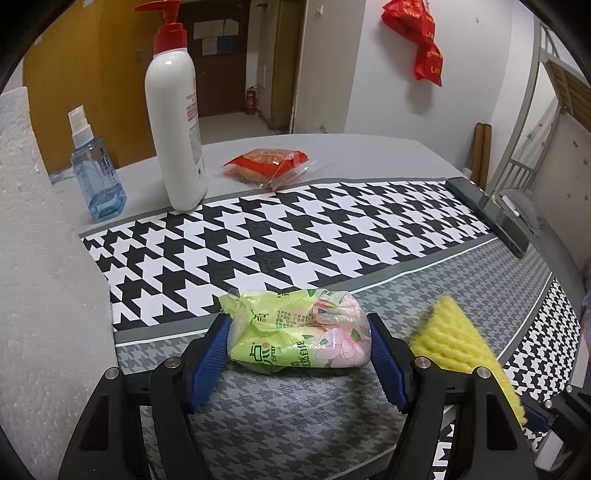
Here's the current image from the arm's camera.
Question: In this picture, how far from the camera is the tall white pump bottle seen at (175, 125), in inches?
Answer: ~5.2 in.

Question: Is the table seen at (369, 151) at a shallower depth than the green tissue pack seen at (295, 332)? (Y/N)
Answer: N.

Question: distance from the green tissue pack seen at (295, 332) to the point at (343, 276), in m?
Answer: ~0.074 m.

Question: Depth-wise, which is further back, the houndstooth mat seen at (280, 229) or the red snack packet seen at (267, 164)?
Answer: The red snack packet.

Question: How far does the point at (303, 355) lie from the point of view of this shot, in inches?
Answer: ~3.6 in.

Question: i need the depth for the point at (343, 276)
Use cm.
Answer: ~15.9 cm.

